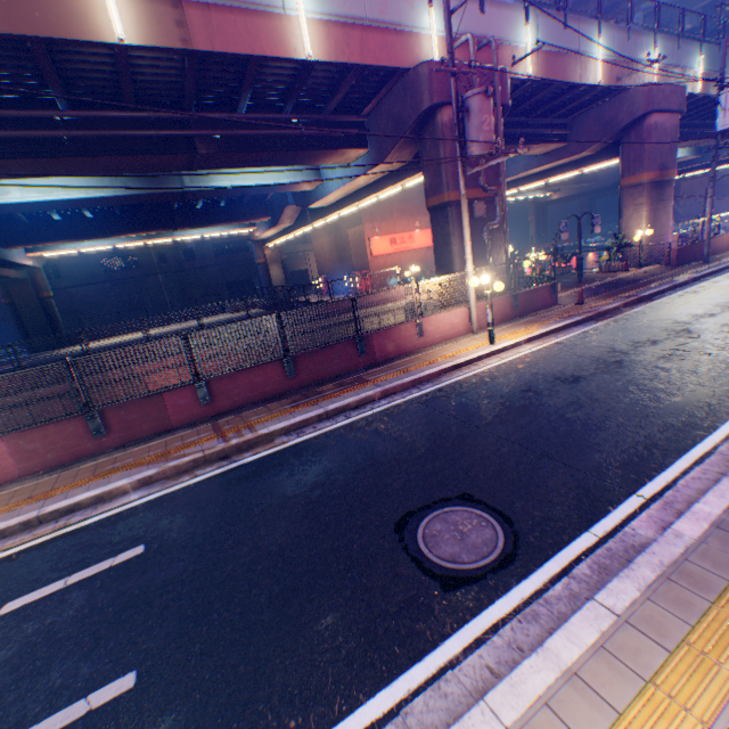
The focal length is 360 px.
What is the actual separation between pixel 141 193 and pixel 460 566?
65.8 feet

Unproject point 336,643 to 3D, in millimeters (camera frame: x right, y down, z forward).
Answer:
(-270, 2694, 3525)

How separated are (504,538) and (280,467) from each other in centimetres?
411

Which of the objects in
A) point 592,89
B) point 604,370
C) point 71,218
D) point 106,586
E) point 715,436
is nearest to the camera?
point 106,586

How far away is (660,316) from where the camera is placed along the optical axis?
40.2ft

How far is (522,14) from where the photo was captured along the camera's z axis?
14758mm

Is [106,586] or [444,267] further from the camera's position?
[444,267]

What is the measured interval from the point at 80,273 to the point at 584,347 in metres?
50.8

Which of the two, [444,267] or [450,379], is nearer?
[450,379]

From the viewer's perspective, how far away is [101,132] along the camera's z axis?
11523 mm

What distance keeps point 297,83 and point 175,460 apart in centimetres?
1256

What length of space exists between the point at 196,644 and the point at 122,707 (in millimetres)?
686

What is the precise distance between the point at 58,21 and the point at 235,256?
4253 cm

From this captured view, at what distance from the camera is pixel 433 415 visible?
7.94 metres

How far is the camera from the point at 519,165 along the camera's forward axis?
25109 mm

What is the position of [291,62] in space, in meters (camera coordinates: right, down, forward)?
(-2.24, -9.22, 11.11)

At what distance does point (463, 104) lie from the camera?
10508 mm

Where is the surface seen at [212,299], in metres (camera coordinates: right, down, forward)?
(-20.35, -8.77, 48.78)

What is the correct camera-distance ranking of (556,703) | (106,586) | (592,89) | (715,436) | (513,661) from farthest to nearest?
(592,89) → (715,436) → (106,586) → (513,661) → (556,703)

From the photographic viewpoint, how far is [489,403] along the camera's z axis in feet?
26.3

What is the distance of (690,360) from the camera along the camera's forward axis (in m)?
8.41

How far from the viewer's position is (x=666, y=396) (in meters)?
6.99

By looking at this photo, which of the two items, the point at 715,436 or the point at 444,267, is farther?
the point at 444,267
